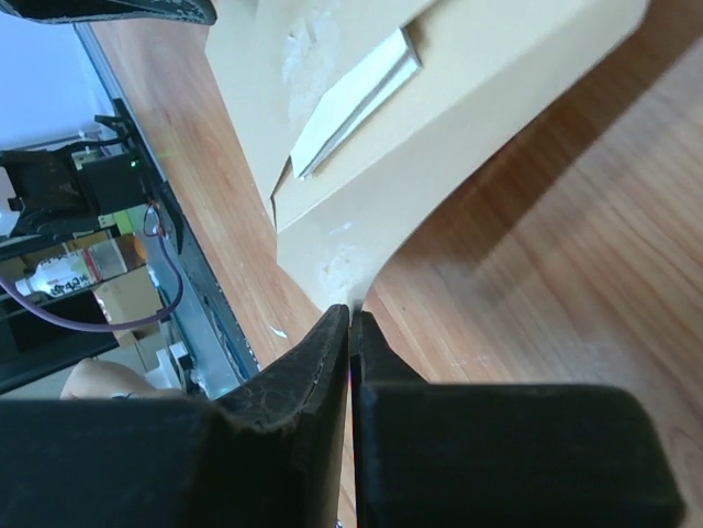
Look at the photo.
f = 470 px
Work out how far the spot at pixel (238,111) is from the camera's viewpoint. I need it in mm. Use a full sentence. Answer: The z-distance from the camera to the spot at pixel (238,111) is 254 mm.
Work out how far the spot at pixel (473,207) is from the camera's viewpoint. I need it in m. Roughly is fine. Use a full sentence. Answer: In this image, the depth of the spot at pixel (473,207) is roughly 0.13 m.
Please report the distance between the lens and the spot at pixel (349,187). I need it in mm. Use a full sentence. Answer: The distance from the camera to the spot at pixel (349,187) is 167 mm.
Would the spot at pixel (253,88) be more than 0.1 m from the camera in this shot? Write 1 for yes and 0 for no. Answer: 1
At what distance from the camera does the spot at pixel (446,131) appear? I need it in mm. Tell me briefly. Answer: The depth of the spot at pixel (446,131) is 123 mm.
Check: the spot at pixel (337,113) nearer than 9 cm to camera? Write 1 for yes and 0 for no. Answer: 0
